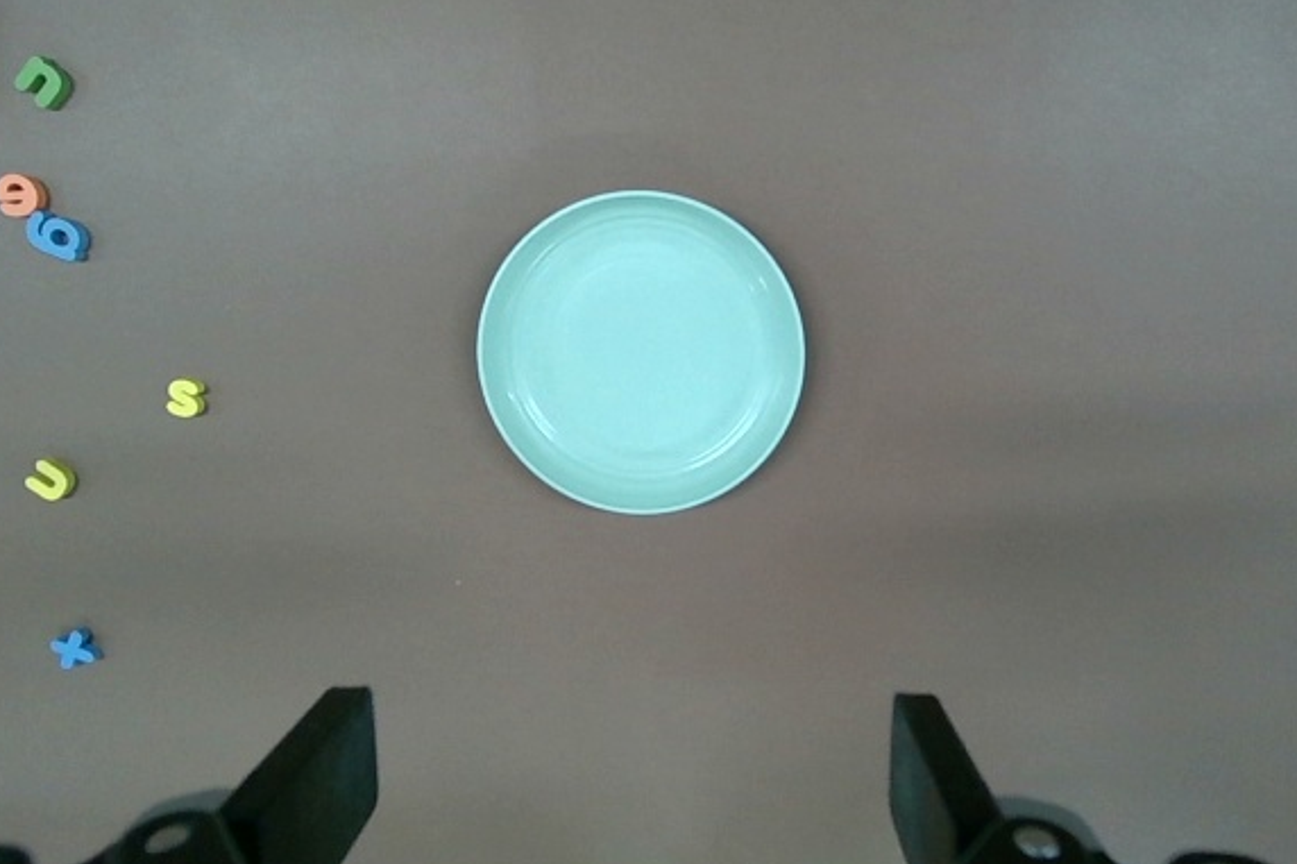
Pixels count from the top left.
**How wide must the gripper open to fit around the green plate, in m?**
0.200 metres

**How far into the scene is the green plate, counting from the camera, in m?**
0.550 metres

